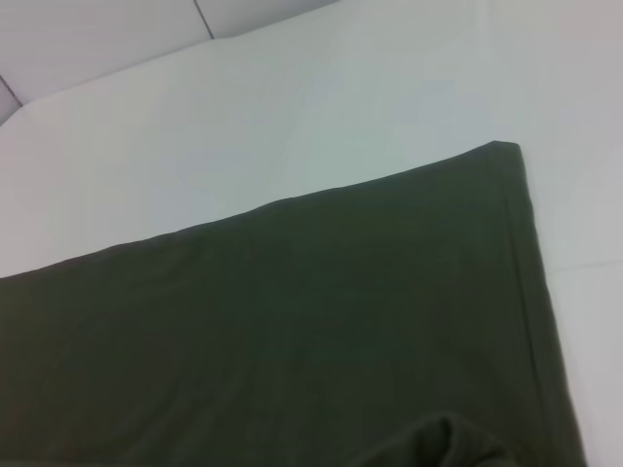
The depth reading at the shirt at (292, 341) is 342 mm.
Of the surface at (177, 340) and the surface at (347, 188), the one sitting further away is the surface at (347, 188).
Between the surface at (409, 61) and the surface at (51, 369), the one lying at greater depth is the surface at (409, 61).
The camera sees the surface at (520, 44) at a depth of 526 mm.
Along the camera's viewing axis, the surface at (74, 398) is 380 mm out.
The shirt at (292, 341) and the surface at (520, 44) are 354 mm apart.
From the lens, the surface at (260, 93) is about 676 mm away.
